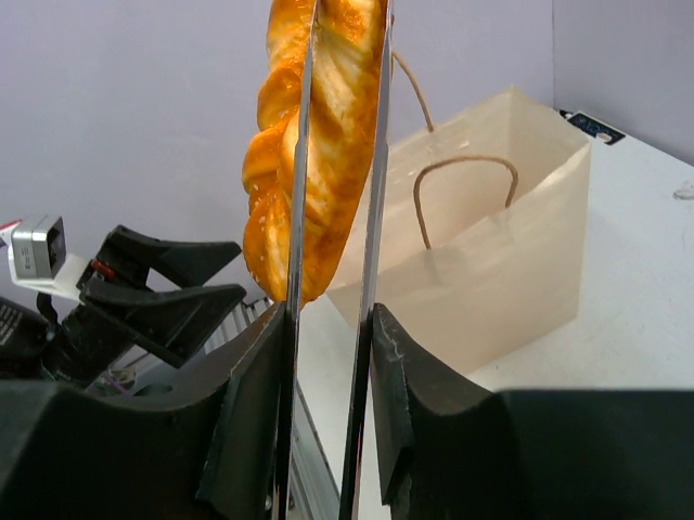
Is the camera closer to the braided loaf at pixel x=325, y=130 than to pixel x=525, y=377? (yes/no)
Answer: yes
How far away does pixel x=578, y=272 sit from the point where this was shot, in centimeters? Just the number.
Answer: 48.1
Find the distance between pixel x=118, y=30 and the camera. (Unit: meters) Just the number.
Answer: 0.509
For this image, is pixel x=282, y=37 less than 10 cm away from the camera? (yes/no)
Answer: no
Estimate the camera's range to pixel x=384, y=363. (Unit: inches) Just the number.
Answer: 3.8
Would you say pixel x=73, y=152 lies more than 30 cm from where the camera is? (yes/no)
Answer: yes
